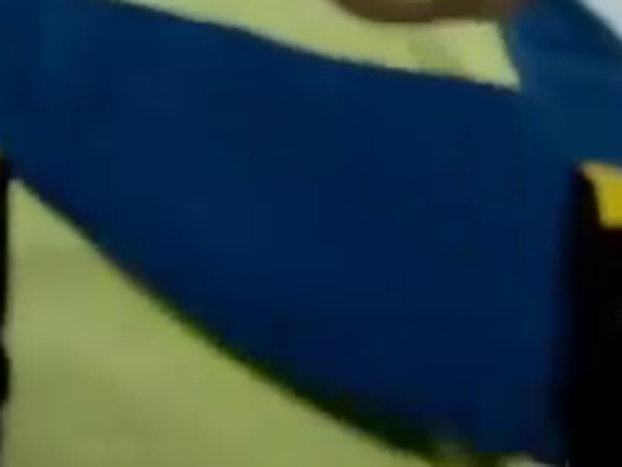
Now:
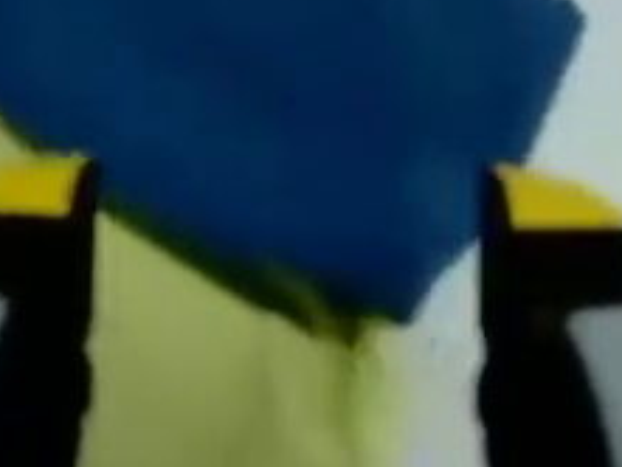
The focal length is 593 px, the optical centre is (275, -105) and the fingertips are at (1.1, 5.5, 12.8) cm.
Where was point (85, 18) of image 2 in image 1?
[192, 137]
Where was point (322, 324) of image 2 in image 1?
[457, 465]
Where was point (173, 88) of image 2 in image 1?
[296, 223]
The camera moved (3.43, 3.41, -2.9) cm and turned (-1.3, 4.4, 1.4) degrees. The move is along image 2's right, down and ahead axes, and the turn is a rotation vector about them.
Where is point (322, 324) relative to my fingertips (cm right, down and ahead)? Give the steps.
In image 1: (457, 465)
Lens distortion: too large to triangulate
Depth by eye ≈ 14.4 cm
Right of the camera ≈ 1.4 cm
Down from the camera ≈ 12.9 cm
Offset = (right, down, depth) − fingertips = (1.4, 12.9, 14.4) − (1.1, 5.5, 12.8) = (0.3, 7.4, 1.6) cm
Would closing now pinch that exact spot? no
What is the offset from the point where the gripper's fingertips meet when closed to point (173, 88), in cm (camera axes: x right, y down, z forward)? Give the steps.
In image 1: (296, 223)
Lens distortion: too large to triangulate
Depth by eye ≈ 20.8 cm
Right of the camera ≈ -3.8 cm
Down from the camera ≈ 7.1 cm
Offset = (right, down, depth) − fingertips = (-3.8, 7.1, 20.8) − (1.1, 5.5, 12.8) = (-4.9, 1.6, 8.0) cm
Would closing now pinch that exact spot? no
